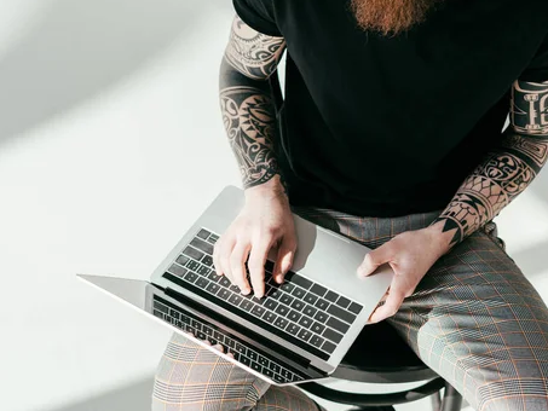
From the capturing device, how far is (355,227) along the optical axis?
59.4 inches

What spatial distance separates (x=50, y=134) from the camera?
2.44m

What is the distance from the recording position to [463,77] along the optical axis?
1348 mm

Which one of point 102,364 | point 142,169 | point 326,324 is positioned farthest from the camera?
point 142,169

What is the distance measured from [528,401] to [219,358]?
50cm

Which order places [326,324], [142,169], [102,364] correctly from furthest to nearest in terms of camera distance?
[142,169], [102,364], [326,324]

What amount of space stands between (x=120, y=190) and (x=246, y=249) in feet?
3.27

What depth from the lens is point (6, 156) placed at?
2392mm

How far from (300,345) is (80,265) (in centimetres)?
98

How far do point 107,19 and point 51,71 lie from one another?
27 cm

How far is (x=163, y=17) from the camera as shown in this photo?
8.85 feet

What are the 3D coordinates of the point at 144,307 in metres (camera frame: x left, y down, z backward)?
(0.21, 0.17, -1.36)

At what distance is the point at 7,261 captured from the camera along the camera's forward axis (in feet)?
7.08

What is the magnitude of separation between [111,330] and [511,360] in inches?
41.9

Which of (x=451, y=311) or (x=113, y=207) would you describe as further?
(x=113, y=207)

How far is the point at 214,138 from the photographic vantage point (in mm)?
2428

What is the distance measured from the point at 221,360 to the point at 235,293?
118 millimetres

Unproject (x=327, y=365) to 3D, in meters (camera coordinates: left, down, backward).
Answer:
(-0.08, 0.25, -1.29)

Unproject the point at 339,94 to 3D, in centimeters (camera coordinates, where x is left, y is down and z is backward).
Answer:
(-11, -19, -141)

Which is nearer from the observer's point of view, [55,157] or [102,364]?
[102,364]

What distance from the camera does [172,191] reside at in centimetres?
231

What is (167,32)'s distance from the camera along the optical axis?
2.67 meters
